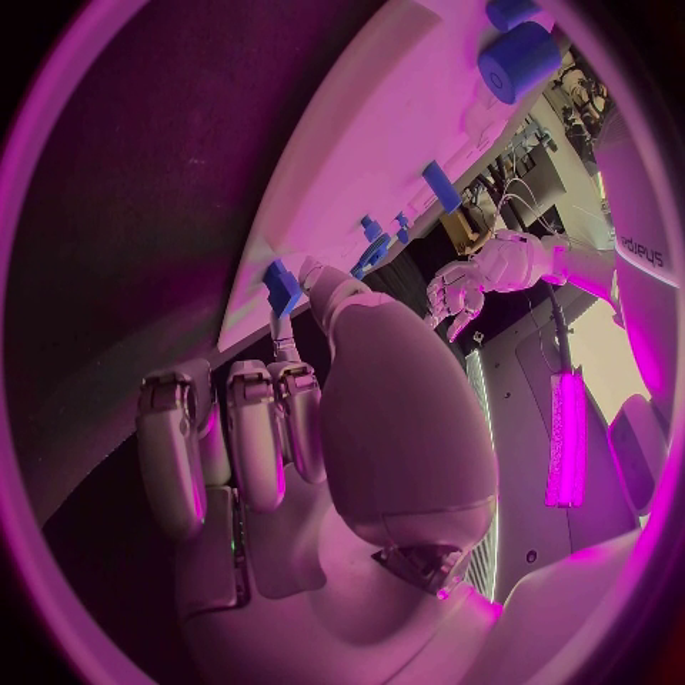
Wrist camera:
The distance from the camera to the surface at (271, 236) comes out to 9.0 cm.
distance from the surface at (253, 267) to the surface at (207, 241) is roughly 3.5 cm
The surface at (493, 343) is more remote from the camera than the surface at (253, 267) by 236.0 cm.
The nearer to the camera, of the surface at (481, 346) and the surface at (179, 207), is the surface at (179, 207).
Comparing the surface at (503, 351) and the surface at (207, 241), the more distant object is the surface at (503, 351).
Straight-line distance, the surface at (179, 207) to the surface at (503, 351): 318.6 cm.
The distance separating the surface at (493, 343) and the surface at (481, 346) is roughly 22.1 cm.
